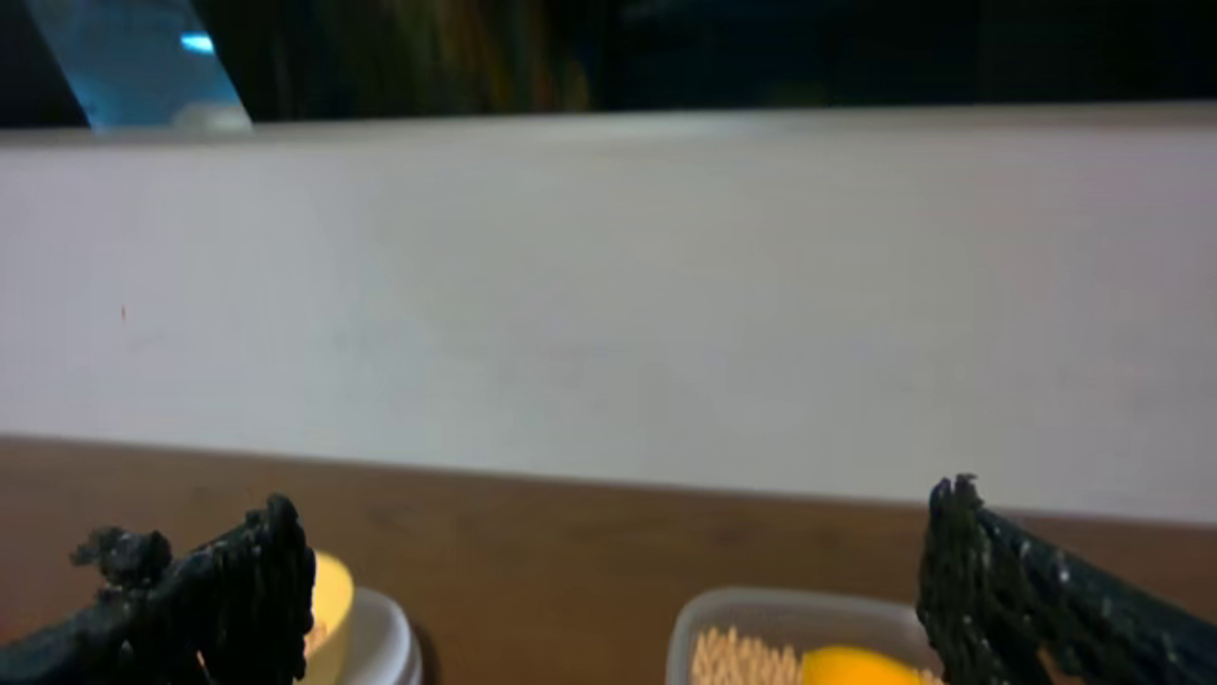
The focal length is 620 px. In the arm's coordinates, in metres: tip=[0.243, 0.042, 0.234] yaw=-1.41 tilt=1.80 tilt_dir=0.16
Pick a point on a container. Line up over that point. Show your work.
Container: pixel (771, 638)
Where the gripper would land: below the picture
Offset right in the picture ≈ 0.090 m
Offset up in the picture ≈ 0.225 m
Picture right, in the arm's axes = (cos(yaw), sin(yaw)) = (cos(-1.41), sin(-1.41)) = (0.160, -0.987)
Picture up, in the arm's axes = (-sin(yaw), cos(yaw)) = (0.987, 0.160)
Move = offset right × picture right + offset up × picture up = 0.090 × (0.160, -0.987) + 0.225 × (0.987, 0.160) = (0.236, -0.053) m
Target = tip + move = (0.243, 0.042) + (0.236, -0.053) = (0.479, -0.011) m
Distance to move = √(0.236² + (-0.053)²) = 0.242 m
Lined up before moving (within 0.02 m)? 0.242 ≥ 0.02, so no
